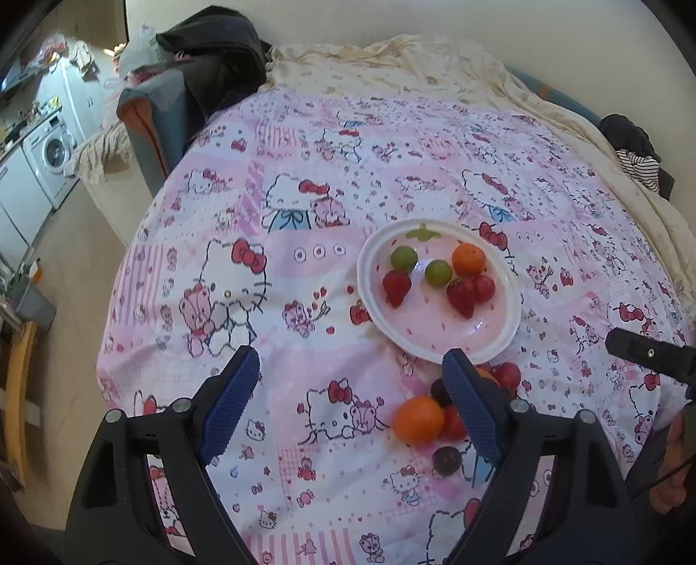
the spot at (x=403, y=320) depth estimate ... 27.4cm.
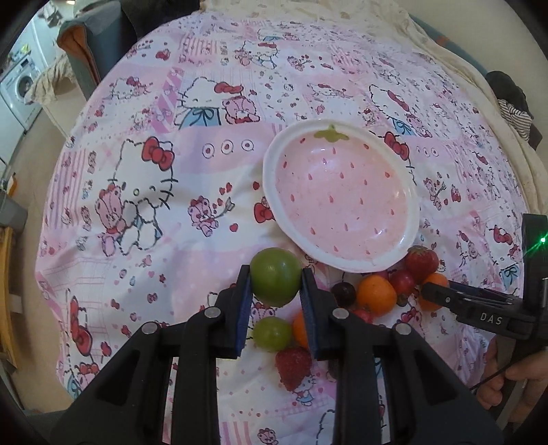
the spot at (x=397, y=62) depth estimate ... 42.6cm.
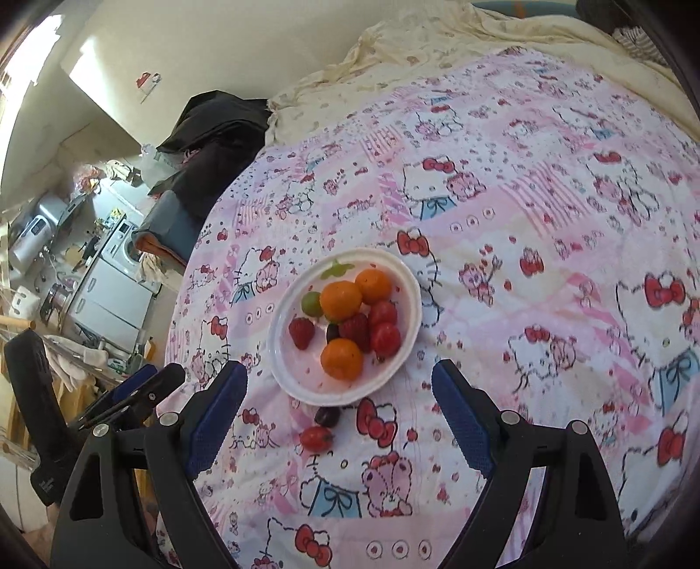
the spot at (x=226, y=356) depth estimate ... 38.4cm.
